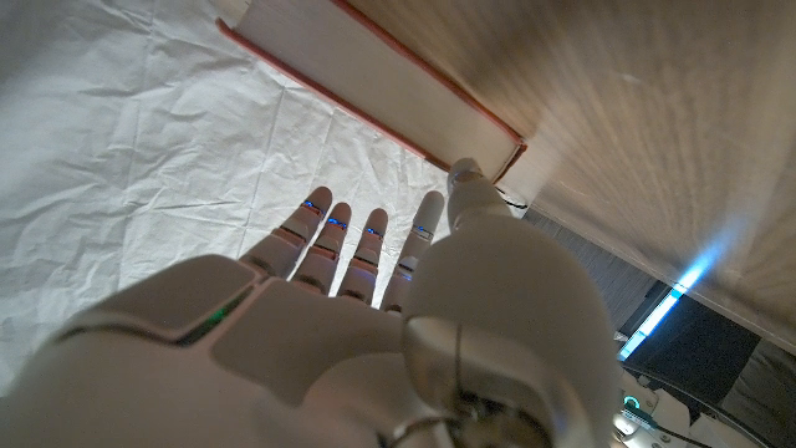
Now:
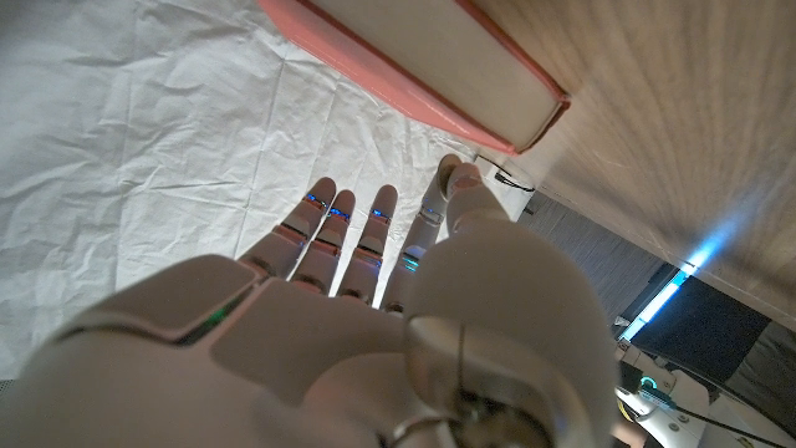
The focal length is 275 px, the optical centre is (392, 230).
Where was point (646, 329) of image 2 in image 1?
[646, 342]
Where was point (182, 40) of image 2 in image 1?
[188, 71]
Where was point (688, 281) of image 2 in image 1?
[681, 299]
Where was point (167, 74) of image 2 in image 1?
[173, 102]
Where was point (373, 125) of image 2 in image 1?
[369, 146]
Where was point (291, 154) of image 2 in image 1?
[290, 175]
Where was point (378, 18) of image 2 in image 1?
[355, 82]
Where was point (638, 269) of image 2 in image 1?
[634, 284]
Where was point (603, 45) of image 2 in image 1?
[535, 110]
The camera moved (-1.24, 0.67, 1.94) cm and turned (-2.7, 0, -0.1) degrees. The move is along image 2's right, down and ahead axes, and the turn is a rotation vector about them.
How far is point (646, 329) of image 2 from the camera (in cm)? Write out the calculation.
Same point in image 1: (646, 342)
Lens distortion: small, but non-square pixels can throw off triangulation
Depth ≈ 145.9 cm
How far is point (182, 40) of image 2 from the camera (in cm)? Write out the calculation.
Same point in image 1: (188, 71)
Lens distortion: small, but non-square pixels can throw off triangulation
Depth ≈ 43.4 cm
